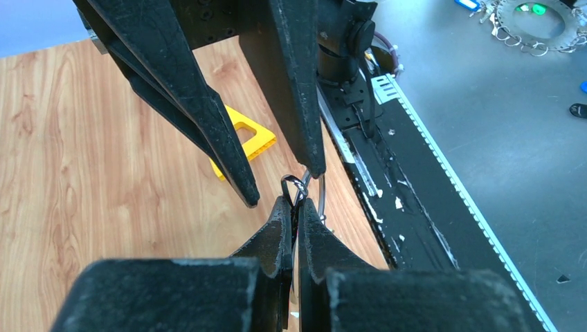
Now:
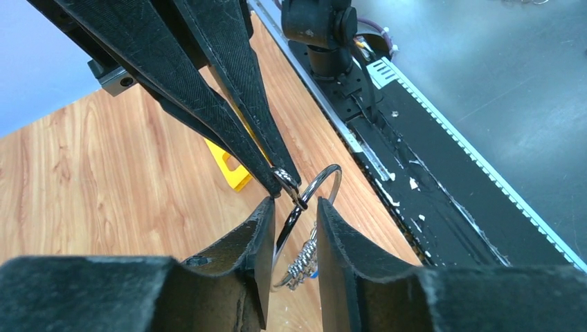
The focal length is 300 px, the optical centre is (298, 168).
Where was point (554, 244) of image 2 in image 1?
[515, 282]
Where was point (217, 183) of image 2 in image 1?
[201, 168]
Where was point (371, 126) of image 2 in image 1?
[366, 139]
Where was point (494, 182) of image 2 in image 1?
[472, 215]
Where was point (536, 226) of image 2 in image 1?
[503, 262]
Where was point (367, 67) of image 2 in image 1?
[372, 80]
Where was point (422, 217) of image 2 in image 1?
[402, 237]
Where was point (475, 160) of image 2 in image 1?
[459, 192]
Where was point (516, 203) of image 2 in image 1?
[488, 238]
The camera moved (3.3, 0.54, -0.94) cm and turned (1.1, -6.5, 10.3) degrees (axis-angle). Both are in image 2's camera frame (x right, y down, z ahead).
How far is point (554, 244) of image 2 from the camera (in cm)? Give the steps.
Match in image 1: (515, 282)
Lens distortion: small
Corrected for the turn = (515, 282) rotated by (-1.1, 6.5, -10.3) degrees = (594, 252)
Disparity in x = 594 - 554 = 40 px
Pixels from centre = 594 - 298 = 296 px
Depth = (focal length * move right - pixels from centre * move ahead) / disparity = (300 * 3.3 - 296 * (-0.94)) / 40 = (990 - (-278.24)) / 40 = 1268.24 / 40 = 31.7 cm
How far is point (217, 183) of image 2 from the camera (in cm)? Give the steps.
Match in image 1: (201, 168)
Lens distortion: small
Corrected for the turn = (201, 168) rotated by (-1.1, 6.5, -10.3) degrees = (239, 188)
Disparity in x = 239 - 217 = 22 px
Pixels from centre = 239 - 298 = -59 px
Depth = (focal length * move right - pixels from centre * move ahead) / disparity = (300 * 3.3 - (-59) * (-0.94)) / 22 = (990 - 55.46) / 22 = 934.54 / 22 = 42.5 cm
